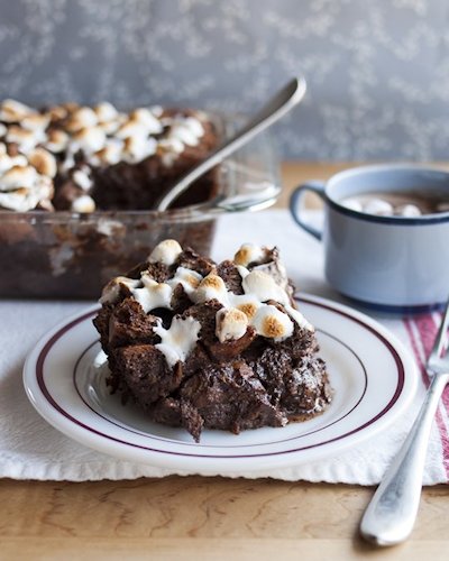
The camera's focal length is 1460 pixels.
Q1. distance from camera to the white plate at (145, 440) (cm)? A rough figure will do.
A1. 67 centimeters

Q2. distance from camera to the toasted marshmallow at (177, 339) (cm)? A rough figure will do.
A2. 69 centimeters

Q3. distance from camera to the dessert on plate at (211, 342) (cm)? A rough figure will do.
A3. 69 centimeters

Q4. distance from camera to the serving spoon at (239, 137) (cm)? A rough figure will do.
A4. 90 centimeters

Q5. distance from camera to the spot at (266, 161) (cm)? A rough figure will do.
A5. 95 centimeters

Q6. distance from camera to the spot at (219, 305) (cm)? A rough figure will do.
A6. 70 centimeters

